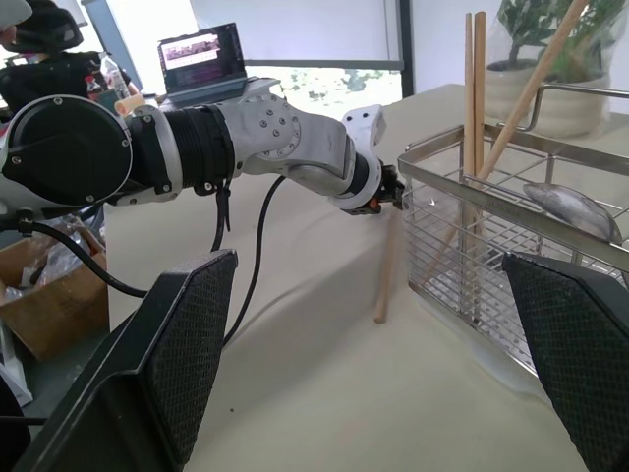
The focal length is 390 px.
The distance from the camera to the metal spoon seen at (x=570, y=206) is 19 cm.
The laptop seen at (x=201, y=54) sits 135 cm from the camera.
